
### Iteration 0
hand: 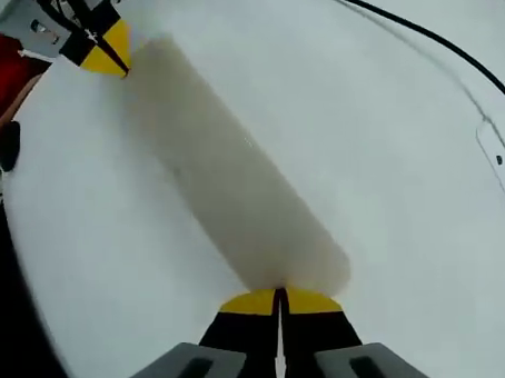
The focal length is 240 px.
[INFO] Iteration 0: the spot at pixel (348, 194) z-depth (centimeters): 15
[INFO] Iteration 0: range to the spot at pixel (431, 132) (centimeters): 15

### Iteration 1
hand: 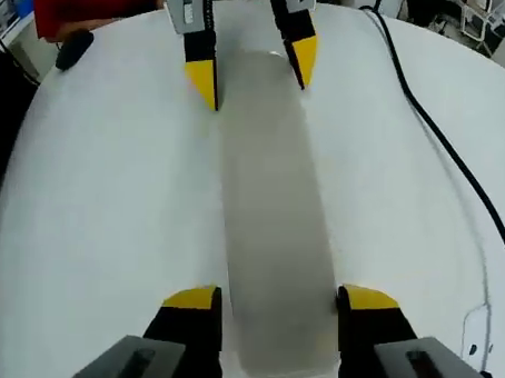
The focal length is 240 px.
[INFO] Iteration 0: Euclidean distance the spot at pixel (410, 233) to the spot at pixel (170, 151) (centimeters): 19
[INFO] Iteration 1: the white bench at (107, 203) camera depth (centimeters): 16
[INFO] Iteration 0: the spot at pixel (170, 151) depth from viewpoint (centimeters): 17
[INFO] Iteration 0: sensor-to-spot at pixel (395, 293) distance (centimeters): 13
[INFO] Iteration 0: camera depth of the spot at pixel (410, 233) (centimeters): 14
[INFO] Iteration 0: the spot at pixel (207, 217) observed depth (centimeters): 16
